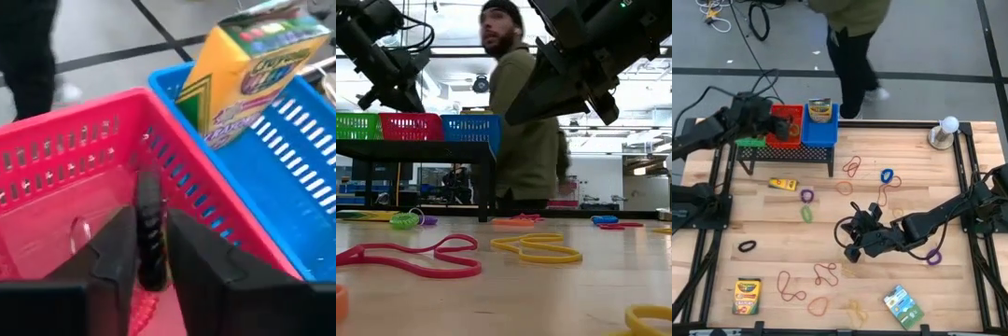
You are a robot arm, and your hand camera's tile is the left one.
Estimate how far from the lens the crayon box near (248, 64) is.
The camera is 5.6 inches from the crayon box near (248, 64).

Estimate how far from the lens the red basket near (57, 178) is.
The camera is 7.0 inches from the red basket near (57, 178).

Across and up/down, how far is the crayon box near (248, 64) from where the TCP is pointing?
Shift it 1.9 inches to the right and 2.1 inches up.

